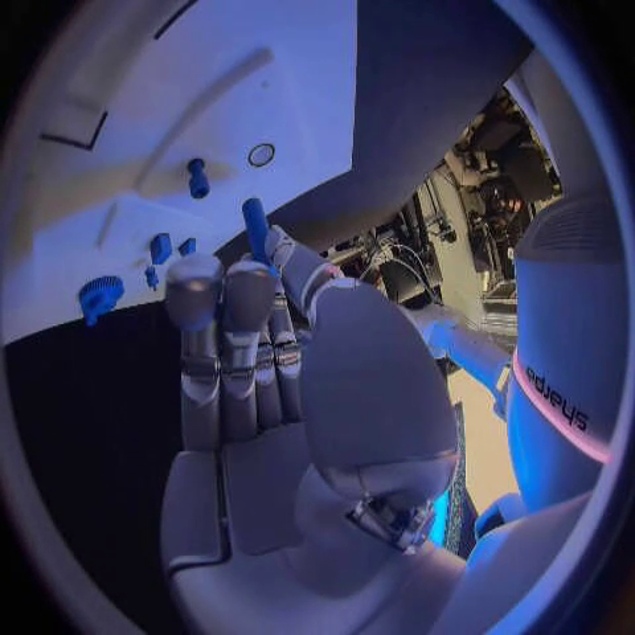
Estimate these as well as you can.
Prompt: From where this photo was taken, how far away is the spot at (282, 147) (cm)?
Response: 12.5 cm

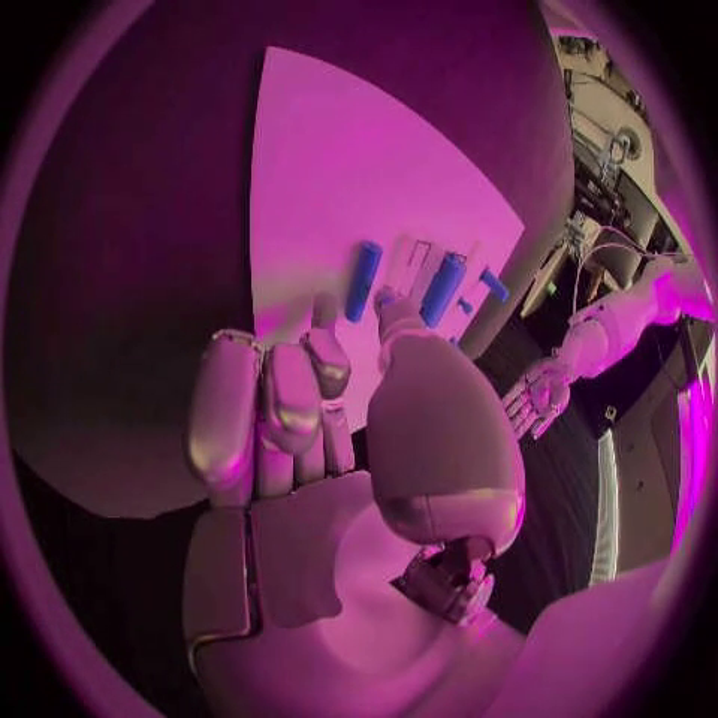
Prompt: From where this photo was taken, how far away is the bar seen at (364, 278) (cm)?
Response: 13.8 cm

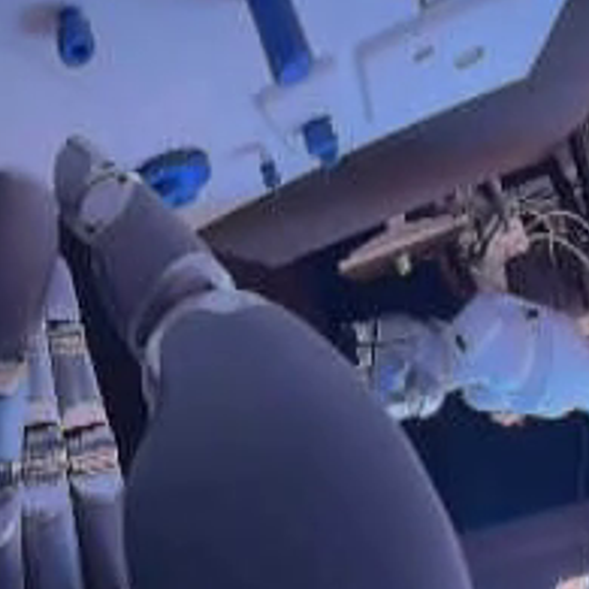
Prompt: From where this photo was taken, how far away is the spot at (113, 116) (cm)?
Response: 19.7 cm

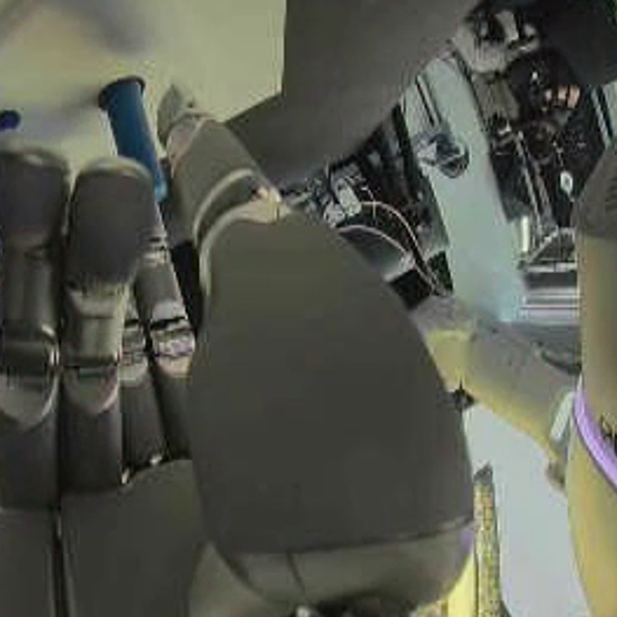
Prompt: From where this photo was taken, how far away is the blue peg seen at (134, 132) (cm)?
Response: 10.4 cm

